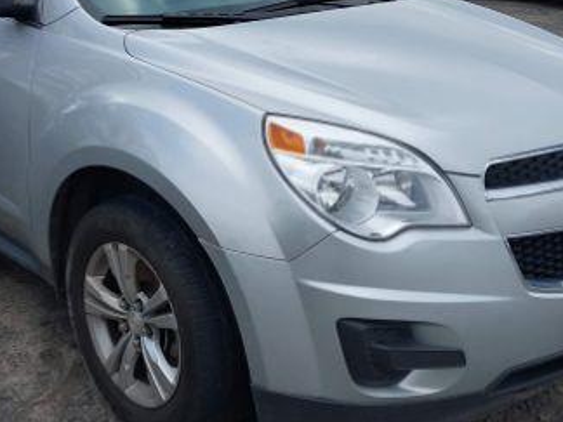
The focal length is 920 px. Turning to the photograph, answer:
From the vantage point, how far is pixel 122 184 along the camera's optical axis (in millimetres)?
2698

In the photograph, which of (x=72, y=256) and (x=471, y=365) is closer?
(x=471, y=365)

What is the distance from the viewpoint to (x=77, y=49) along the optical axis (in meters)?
2.81

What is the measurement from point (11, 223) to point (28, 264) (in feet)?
0.53

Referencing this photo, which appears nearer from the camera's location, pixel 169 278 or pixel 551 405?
pixel 169 278

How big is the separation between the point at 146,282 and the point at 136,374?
33 cm

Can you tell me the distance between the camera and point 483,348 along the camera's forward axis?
2326 mm

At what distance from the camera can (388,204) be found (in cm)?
230

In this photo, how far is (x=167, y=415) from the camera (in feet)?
8.71

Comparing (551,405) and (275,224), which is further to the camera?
(551,405)

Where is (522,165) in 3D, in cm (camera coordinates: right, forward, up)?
(61, 241, 12)

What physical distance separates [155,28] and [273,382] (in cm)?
118

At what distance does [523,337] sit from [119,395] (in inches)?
48.0

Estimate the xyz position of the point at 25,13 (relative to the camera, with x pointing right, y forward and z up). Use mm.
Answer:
(-854, 2957, 661)

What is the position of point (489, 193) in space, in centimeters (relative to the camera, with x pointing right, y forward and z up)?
(51, 233, 5)

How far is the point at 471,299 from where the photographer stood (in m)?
2.29

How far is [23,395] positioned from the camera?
3.07 m

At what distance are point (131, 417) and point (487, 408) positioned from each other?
105 cm

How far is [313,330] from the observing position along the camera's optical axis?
2.29 meters

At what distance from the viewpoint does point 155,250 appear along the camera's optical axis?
8.17ft

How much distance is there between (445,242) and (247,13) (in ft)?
3.94
